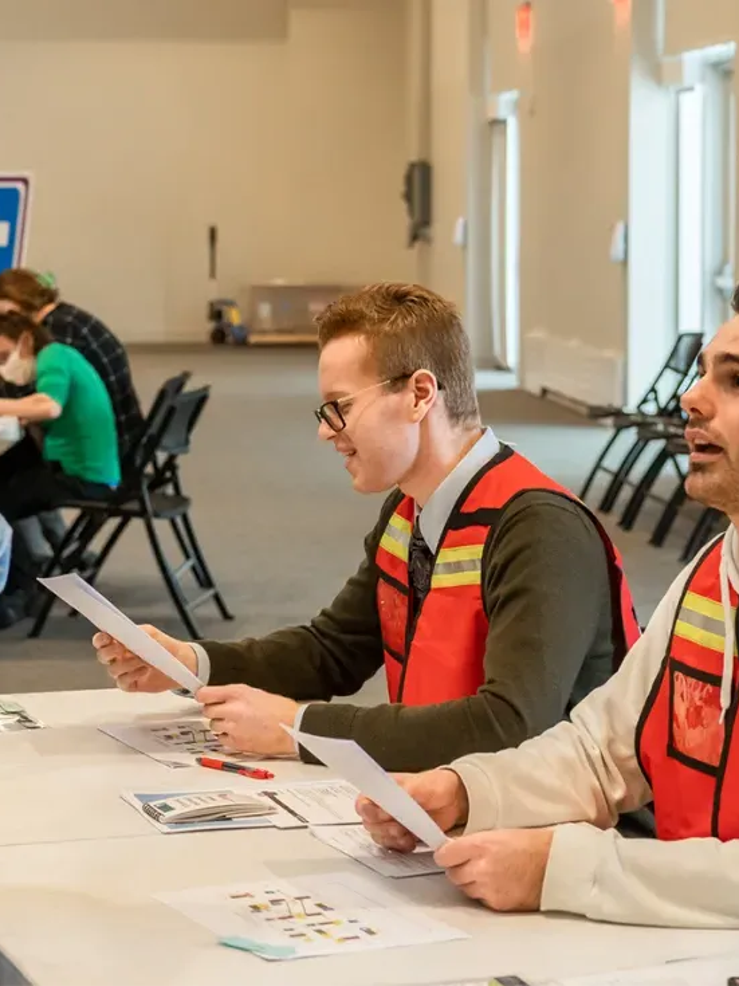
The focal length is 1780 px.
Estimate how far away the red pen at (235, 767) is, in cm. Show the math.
Opposite edges: (196, 759), (274, 777)
True size across the view ≈ 10.3 cm
Apparent size = sqrt((274 - 196)^2 + (777 - 759)^2) = 80 px
Distance from the camera = focal length * true size / apparent size = 1780 * 10.3 / 80 = 229.2 cm
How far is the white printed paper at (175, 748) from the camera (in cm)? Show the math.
Opposite edges: (99, 727), (272, 776)
True size across the view ≈ 24.6 cm
Apparent size = sqrt((272 - 99)^2 + (776 - 727)^2) = 180 px
Distance from the camera = focal length * true size / apparent size = 1780 * 24.6 / 180 = 243.3 cm
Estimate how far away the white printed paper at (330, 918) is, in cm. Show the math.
Opposite edges: (161, 897), (462, 938)
True size across the view ≈ 29.6 cm
Apparent size = sqrt((462 - 161)^2 + (938 - 897)^2) = 304 px
Distance from the camera = focal length * true size / apparent size = 1780 * 29.6 / 304 = 173.3 cm
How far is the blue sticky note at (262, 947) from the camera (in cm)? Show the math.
Opposite edges: (218, 941), (294, 956)
True size across the view ≈ 7.2 cm
Apparent size = sqrt((294 - 218)^2 + (956 - 941)^2) = 77 px
Distance from the camera = focal length * true size / apparent size = 1780 * 7.2 / 77 = 166.4 cm
